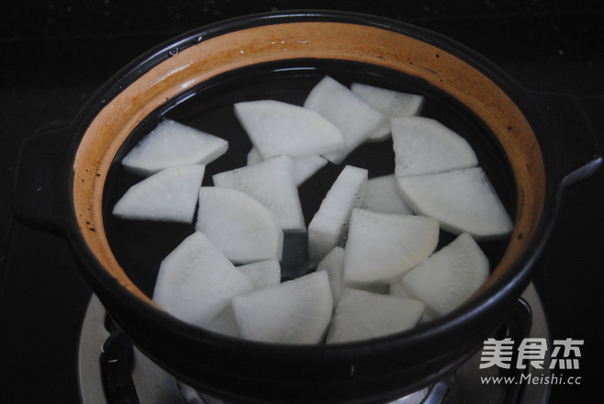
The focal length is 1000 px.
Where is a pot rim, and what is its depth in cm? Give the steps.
Location: (352, 348)
Opposite edges: (72, 153), (550, 227)
Size in pixels = √((550 − 72)² + (227 − 153)²) = 484 px
Actual size ≈ 22.1 cm
Distance = focal length × actual size / size in pixels = 1000 × 22.1 / 484 = 45.7 cm
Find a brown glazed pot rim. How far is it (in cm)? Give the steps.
Location: (289, 45)
Opposite edges: (80, 133), (535, 137)
Size in pixels = √((535 − 80)² + (137 − 133)²) = 455 px
Actual size ≈ 24.9 cm
Distance = focal length × actual size / size in pixels = 1000 × 24.9 / 455 = 54.7 cm
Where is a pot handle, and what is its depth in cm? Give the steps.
Location: (43, 180)
Opposite edges: (38, 228), (50, 131)
Size in pixels = √((50 − 38)² + (228 − 131)²) = 98 px
Actual size ≈ 4.8 cm
Distance = focal length × actual size / size in pixels = 1000 × 4.8 / 98 = 49.0 cm
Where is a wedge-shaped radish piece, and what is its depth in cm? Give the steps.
Location: (458, 202)
Opposite edges: (398, 180), (511, 221)
Size in pixels = √((511 − 398)² + (221 − 180)²) = 120 px
Actual size ≈ 6.4 cm
Distance = focal length × actual size / size in pixels = 1000 × 6.4 / 120 = 53.3 cm
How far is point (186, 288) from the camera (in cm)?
49.9
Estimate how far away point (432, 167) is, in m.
0.547
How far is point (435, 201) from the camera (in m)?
0.530
